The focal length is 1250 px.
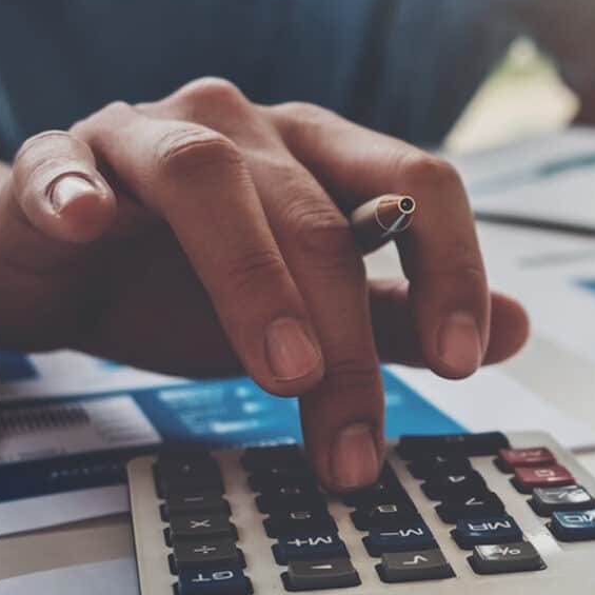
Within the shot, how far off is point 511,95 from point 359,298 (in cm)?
161

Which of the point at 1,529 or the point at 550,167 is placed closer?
the point at 1,529

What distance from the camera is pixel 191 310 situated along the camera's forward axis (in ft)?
1.44

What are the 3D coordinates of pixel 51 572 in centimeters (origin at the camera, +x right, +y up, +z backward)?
(-6, -7, -33)

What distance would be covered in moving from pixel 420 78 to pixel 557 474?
832mm

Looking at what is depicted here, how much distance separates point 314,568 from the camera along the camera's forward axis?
0.29 meters

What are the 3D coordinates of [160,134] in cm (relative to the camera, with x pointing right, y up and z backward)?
(-4, 5, -38)

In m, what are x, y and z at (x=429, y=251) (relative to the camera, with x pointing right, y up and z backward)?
(0.04, 0.01, -0.39)

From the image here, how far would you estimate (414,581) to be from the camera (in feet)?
0.96

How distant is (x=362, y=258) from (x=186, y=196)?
0.06m

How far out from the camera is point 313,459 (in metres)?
0.35

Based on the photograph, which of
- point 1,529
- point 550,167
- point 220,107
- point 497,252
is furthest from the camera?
point 550,167

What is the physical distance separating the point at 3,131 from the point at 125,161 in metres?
0.61

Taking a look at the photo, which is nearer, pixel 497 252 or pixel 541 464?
pixel 541 464

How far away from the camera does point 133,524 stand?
0.33 meters

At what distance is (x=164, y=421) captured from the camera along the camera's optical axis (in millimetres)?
431

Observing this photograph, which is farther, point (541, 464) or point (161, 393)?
point (161, 393)

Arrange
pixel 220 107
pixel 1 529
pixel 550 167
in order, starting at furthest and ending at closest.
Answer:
pixel 550 167
pixel 220 107
pixel 1 529

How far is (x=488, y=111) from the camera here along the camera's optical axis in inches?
68.4

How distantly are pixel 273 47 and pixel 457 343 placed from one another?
0.68 metres

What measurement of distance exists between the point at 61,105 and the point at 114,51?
6 centimetres

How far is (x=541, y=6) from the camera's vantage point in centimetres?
123

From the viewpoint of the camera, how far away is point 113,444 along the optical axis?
1.35ft
